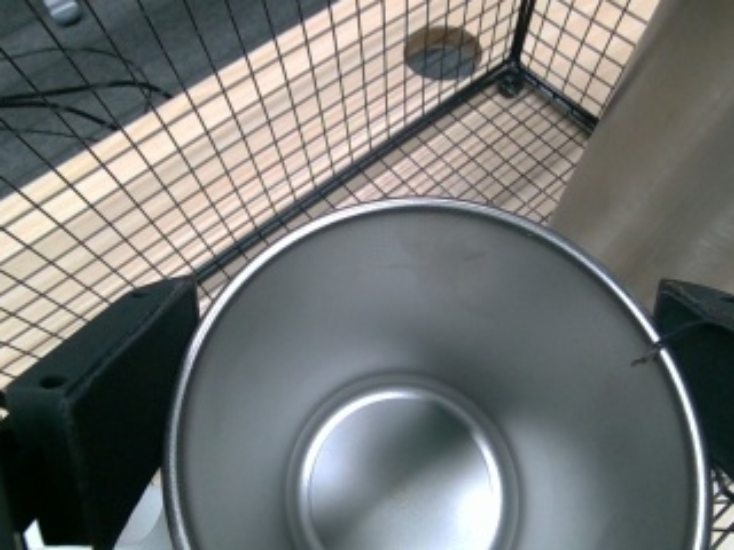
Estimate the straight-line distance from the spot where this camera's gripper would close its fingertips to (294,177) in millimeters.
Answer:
184

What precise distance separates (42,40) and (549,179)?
4.686 ft

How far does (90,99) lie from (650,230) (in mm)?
1310

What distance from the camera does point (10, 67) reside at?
121.3cm

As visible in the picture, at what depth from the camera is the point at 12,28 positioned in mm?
1265

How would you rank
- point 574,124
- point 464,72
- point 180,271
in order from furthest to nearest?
point 464,72
point 574,124
point 180,271

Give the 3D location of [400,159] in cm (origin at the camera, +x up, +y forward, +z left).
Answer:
(6.5, 27.8, -1.9)

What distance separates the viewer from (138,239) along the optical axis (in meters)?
0.27

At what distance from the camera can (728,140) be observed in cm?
10.6

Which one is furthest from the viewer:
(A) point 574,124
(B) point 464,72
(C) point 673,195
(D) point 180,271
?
(B) point 464,72

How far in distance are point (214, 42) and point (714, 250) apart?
1339 mm

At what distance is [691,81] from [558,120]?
0.615 feet

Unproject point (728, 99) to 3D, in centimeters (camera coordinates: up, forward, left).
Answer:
(3.7, 10.2, -7.6)

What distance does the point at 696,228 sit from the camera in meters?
0.13

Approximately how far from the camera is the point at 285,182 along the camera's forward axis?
27.7 cm

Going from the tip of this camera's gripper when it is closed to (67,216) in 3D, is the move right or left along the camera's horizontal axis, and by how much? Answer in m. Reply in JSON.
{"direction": "left", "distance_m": 0.179}

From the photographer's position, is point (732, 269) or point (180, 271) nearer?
point (732, 269)

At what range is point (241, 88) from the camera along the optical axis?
0.32 m

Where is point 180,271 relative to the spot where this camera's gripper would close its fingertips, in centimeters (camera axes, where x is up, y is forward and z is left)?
(0.9, 14.8, 11.0)

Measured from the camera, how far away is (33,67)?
121.5 centimetres

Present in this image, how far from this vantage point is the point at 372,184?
0.27 m

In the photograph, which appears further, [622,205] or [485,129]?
[485,129]

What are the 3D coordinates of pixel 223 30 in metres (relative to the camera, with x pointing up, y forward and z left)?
(0.616, 1.261, 0.360)

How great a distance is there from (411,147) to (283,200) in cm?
7.8

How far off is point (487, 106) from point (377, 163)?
0.254 ft
